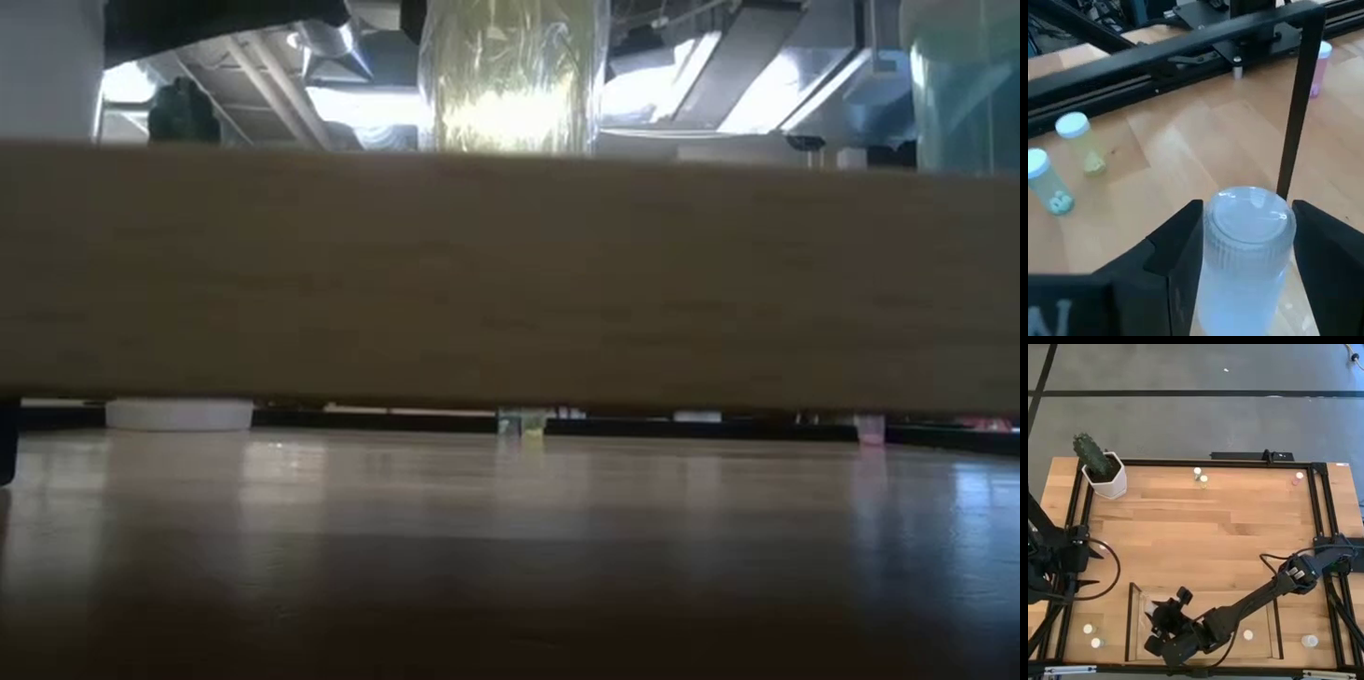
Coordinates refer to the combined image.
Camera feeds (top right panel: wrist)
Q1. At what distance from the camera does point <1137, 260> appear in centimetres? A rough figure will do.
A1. 7 cm

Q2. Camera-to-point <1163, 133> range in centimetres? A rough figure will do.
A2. 35 cm

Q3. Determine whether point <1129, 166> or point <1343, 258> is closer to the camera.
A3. point <1343, 258>

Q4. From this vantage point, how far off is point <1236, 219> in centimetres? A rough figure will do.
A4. 11 cm

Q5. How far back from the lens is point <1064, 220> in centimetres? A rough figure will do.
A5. 28 cm

